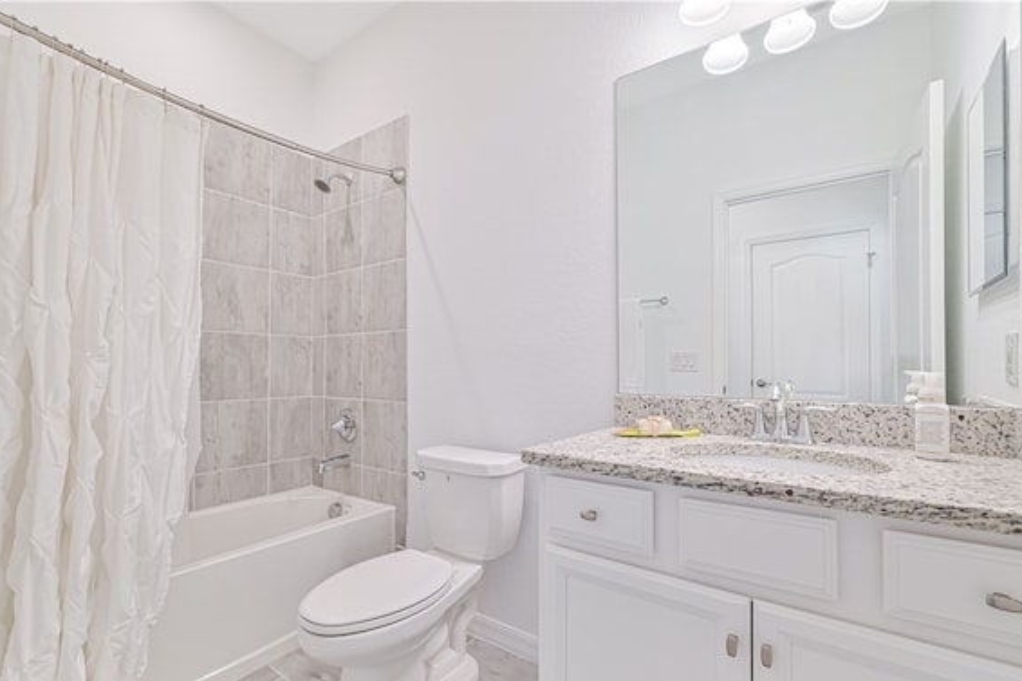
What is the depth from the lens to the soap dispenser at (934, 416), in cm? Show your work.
Edges: (932, 371), (931, 459)
Actual span across the line of sight: about 18.5 cm
Span in the image = sqrt((932 - 931)^2 + (459 - 371)^2) = 88 px
Focal length: about 480 px
Depth = focal length * actual span / span in the image = 480 * 18.5 / 88 = 100.9 cm
